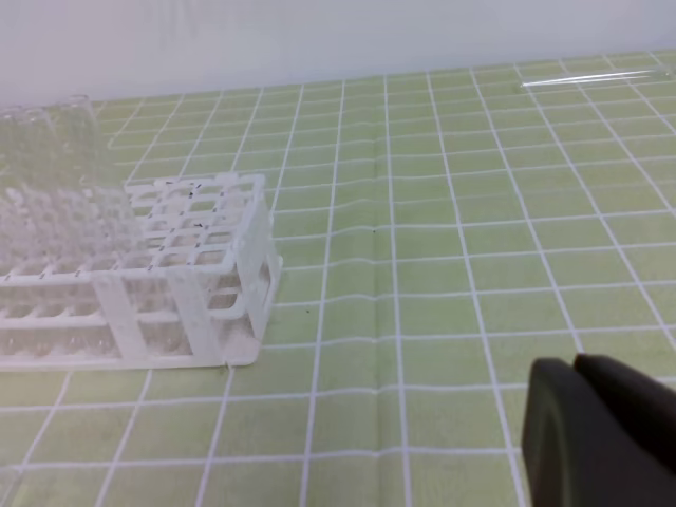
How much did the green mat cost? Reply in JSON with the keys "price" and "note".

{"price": null, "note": "The photo can't show what the mat cost."}

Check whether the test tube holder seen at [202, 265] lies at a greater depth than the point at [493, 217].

No.

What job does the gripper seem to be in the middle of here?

It seems to be putting clear tubes into a white rack.

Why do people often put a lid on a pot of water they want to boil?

The lid keeps heat in, so the water boils sooner.

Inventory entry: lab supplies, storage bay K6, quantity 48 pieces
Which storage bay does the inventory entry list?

Bay K6

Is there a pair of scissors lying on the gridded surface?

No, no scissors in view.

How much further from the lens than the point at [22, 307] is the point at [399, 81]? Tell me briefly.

Looks like 34.8 cm.

